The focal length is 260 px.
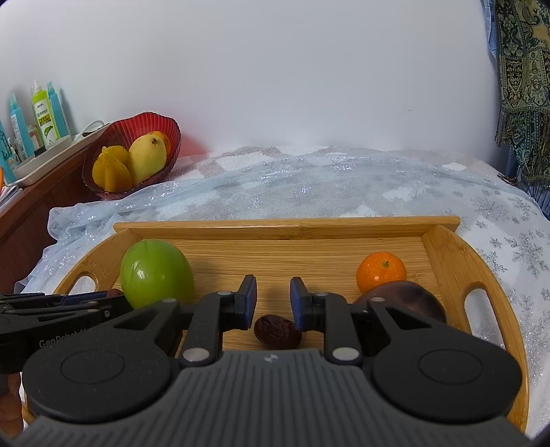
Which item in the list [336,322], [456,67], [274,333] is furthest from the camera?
[456,67]

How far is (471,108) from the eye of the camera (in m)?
0.406

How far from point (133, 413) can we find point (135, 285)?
0.461 feet

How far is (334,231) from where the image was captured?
0.230 m

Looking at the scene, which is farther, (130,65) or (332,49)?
(130,65)

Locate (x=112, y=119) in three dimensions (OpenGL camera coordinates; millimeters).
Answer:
(-429, 271, -553)

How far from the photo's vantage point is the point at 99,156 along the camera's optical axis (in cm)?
33.9

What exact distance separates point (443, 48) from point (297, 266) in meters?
0.533

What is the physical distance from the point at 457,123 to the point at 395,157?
232 mm

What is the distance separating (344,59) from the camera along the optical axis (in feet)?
1.370

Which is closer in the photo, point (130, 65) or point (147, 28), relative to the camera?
point (147, 28)

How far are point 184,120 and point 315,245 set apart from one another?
471 millimetres

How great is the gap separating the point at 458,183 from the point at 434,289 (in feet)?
0.792

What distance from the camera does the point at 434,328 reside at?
2.38 inches

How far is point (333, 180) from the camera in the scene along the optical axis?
0.350m

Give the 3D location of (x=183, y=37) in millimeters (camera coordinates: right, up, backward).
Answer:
(-191, 390, -421)

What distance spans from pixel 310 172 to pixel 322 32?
291 millimetres

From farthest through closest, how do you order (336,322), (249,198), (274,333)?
1. (249,198)
2. (274,333)
3. (336,322)

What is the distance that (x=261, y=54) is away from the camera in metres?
0.435

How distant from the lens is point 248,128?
1.765ft

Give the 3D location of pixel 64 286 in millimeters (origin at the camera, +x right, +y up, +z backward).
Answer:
(-201, -64, -180)

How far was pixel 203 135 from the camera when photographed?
1.837ft

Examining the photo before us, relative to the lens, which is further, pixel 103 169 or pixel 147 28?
pixel 147 28
